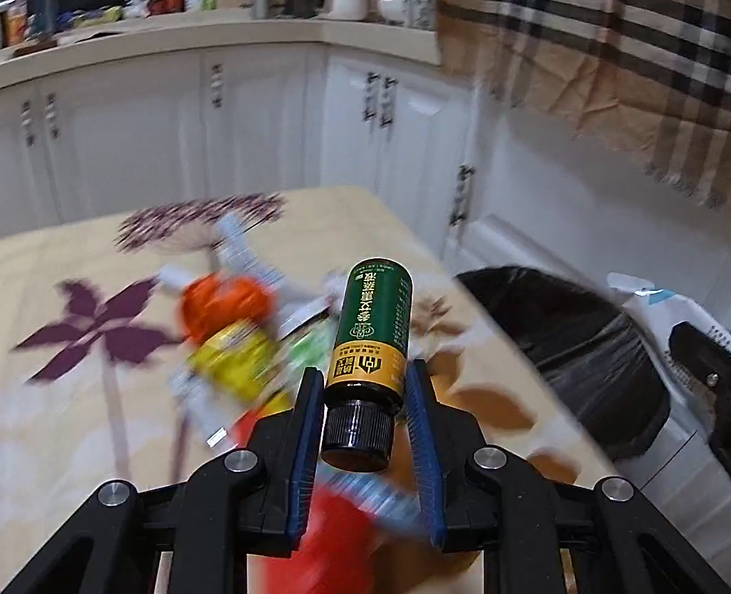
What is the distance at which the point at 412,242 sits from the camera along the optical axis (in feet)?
1.236

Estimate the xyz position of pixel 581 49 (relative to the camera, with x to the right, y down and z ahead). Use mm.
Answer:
(263, -295, 398)

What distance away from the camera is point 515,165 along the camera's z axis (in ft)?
2.062

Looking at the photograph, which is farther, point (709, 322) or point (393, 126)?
point (393, 126)

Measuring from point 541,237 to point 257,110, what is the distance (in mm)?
829

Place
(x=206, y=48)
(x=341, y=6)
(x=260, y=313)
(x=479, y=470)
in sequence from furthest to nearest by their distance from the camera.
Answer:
(x=341, y=6)
(x=206, y=48)
(x=260, y=313)
(x=479, y=470)

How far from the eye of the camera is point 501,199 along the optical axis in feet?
2.234

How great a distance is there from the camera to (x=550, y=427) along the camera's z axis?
225 millimetres

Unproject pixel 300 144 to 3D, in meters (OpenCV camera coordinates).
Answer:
(-0.191, -0.449, 1.181)

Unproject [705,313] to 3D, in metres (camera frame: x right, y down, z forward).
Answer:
(0.157, 0.010, 0.150)

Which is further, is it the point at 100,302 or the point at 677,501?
the point at 677,501

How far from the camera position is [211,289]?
242 mm

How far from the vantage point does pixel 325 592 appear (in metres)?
0.119

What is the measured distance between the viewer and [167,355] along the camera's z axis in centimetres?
24.7

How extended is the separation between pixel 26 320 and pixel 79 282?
2.32 inches

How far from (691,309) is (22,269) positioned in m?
0.492

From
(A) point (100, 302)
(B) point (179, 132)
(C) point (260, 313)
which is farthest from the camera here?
(B) point (179, 132)

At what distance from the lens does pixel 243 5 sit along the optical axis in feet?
4.141

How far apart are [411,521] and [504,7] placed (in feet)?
2.030

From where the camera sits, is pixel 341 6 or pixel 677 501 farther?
pixel 341 6

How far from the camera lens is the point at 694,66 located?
292 millimetres

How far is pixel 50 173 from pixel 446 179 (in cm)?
97.1

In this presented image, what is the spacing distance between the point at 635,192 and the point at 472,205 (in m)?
0.330
